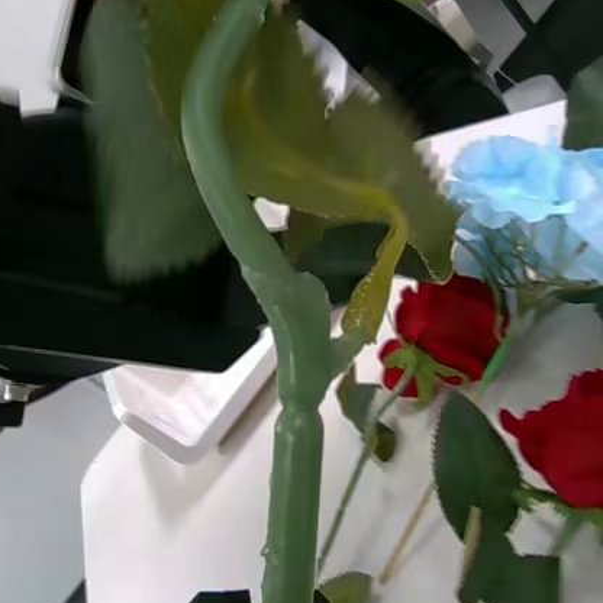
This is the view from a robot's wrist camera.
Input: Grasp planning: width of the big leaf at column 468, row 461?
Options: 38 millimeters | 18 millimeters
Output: 38 millimeters
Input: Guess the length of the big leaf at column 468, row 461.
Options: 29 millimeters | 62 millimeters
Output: 62 millimeters
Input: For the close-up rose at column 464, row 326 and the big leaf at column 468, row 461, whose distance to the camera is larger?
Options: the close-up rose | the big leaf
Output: the close-up rose
